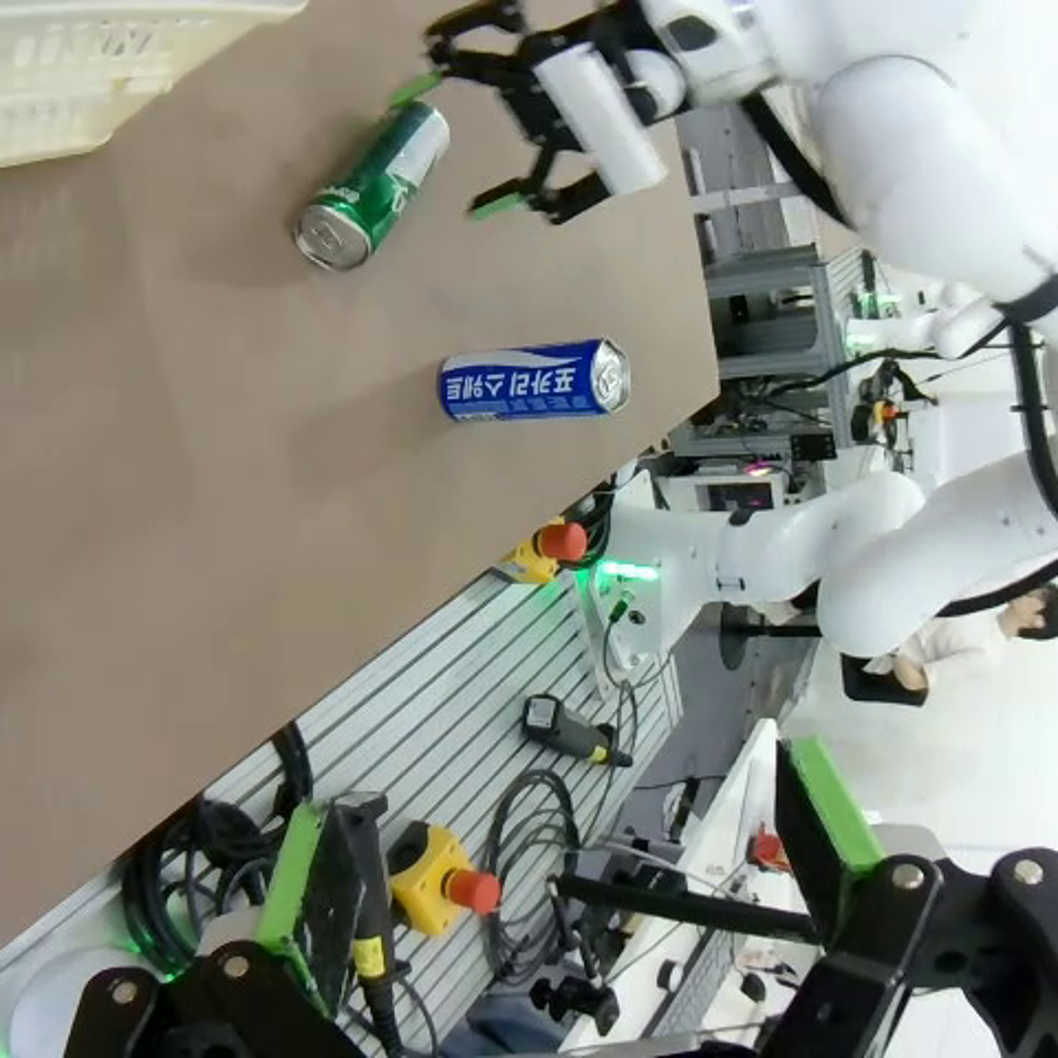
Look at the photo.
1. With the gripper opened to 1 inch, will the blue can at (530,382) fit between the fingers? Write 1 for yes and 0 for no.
0
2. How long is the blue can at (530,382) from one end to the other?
5.6 inches
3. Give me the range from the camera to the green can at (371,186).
16.3 inches
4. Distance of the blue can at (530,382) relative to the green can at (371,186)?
6.8 inches
